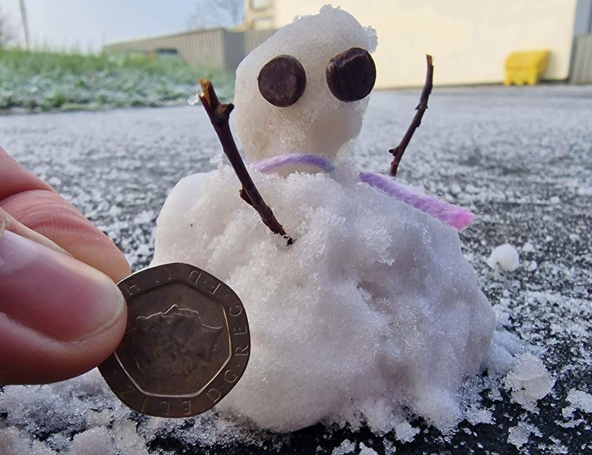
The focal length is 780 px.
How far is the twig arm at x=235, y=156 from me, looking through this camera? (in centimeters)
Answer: 11.0
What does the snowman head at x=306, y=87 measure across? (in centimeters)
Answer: 2.1
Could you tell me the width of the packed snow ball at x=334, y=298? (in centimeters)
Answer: 5.4
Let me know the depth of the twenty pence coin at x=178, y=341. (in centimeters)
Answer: 11.5
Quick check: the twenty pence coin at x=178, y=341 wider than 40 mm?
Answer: nope
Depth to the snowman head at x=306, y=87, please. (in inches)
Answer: 4.8
